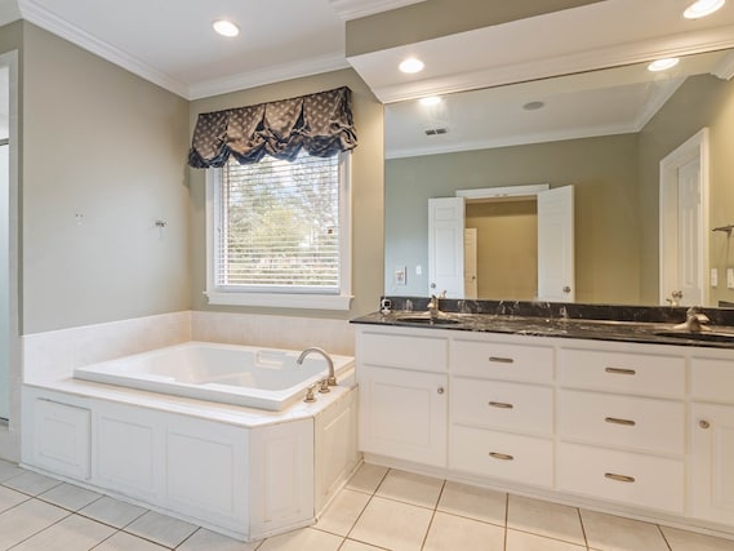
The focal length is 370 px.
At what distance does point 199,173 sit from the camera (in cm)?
317

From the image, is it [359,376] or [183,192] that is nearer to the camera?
[359,376]

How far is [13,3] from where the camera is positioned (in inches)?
83.3

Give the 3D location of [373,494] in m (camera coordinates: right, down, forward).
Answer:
(0.03, 1.13, 1.91)

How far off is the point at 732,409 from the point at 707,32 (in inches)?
69.1

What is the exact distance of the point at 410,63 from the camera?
6.99 feet

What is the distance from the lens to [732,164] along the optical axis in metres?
1.91

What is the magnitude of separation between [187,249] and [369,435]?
2.19m

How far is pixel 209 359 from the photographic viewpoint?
287cm

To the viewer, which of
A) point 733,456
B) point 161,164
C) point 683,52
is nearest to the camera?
point 733,456

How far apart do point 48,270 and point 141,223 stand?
0.69 m

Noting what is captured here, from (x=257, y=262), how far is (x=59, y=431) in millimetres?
1580

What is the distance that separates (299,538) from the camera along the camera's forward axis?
1.61 metres

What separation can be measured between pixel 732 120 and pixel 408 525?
259cm

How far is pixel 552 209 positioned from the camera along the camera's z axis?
2323 mm

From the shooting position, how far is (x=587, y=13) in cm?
166

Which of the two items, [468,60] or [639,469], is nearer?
[639,469]

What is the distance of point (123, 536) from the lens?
164 cm

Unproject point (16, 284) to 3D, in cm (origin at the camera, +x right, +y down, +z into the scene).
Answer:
(-199, 5, 216)

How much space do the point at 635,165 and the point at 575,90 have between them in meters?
0.56

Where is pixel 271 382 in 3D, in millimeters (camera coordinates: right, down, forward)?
(-668, 752, 2635)

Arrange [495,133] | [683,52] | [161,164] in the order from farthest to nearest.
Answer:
[161,164] → [495,133] → [683,52]
